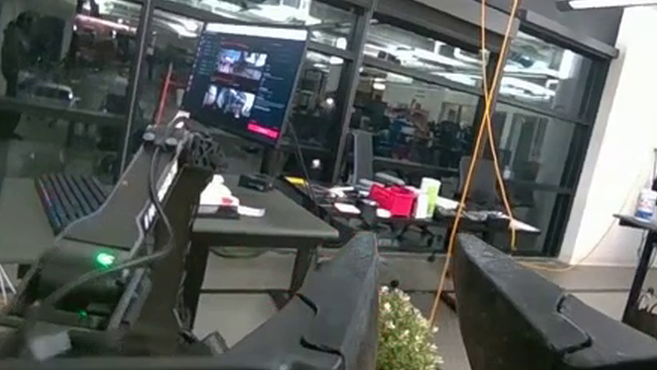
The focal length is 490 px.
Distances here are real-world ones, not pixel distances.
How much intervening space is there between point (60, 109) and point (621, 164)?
520.8cm

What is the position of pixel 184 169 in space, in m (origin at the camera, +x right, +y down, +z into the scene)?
(-0.172, -0.020, 0.606)

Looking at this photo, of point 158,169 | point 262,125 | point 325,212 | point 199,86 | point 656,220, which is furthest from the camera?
point 656,220

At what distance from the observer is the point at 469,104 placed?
14.447ft

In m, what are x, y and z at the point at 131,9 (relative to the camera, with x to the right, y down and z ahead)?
(-1.324, -1.188, 3.376)

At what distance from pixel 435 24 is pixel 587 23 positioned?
5.621 ft

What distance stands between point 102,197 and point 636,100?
5.26 metres

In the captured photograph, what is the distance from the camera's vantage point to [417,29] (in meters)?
3.98

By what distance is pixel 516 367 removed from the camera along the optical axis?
70 mm

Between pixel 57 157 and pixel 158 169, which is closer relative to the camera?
pixel 158 169

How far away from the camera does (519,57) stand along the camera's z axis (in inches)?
178.95

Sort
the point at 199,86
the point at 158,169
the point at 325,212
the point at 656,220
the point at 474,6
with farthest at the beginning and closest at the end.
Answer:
the point at 474,6
the point at 656,220
the point at 325,212
the point at 199,86
the point at 158,169

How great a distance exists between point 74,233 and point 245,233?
2.681 ft

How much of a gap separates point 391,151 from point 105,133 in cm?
221.1

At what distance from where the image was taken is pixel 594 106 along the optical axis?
4.97m

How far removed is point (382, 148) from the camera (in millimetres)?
4196

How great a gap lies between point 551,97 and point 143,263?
5.11 m

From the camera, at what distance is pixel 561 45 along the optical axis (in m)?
4.58

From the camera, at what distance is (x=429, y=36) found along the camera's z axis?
4.04 metres

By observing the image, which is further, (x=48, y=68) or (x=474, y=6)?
(x=474, y=6)

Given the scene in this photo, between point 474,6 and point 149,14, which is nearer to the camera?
point 149,14

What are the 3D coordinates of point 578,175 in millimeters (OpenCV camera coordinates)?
(2767, -106, 5142)

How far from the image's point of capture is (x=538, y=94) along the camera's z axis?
473.7 cm
